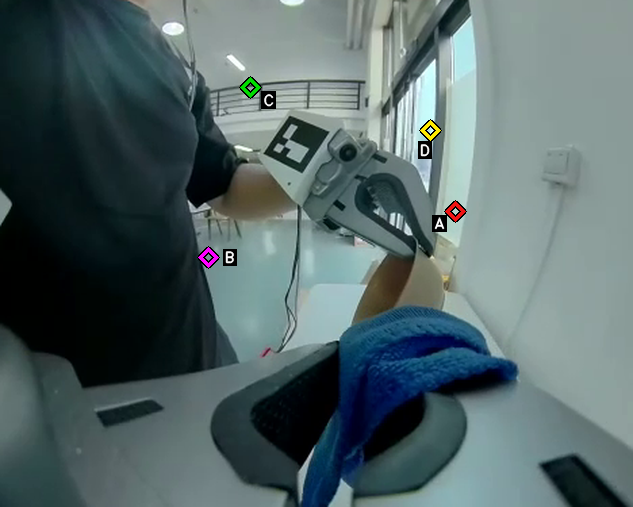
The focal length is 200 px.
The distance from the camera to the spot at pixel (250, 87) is three hundred ninety-three centimetres.
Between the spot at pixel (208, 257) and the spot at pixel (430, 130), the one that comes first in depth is the spot at pixel (430, 130).
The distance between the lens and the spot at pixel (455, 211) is one hundred twenty-nine centimetres.
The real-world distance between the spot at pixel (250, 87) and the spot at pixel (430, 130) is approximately four hundred forty-nine centimetres.
